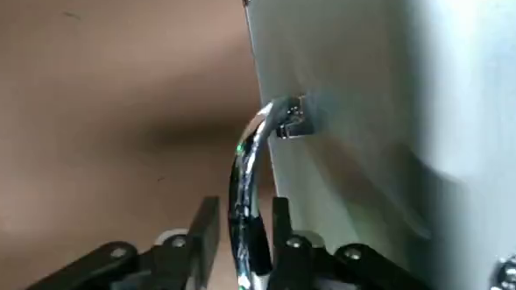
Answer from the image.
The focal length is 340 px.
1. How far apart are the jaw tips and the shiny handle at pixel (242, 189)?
Roughly 18 millimeters.
